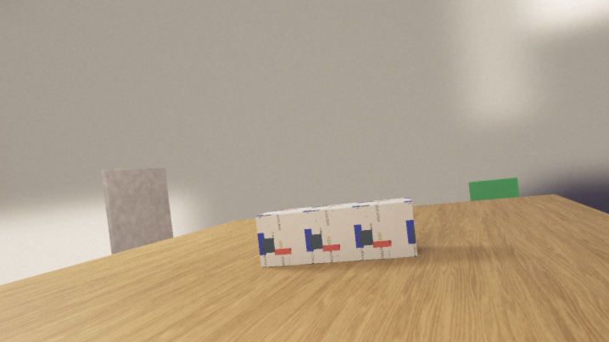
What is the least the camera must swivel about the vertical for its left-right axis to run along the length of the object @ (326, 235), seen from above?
15°
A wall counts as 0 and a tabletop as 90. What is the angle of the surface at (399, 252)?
0°
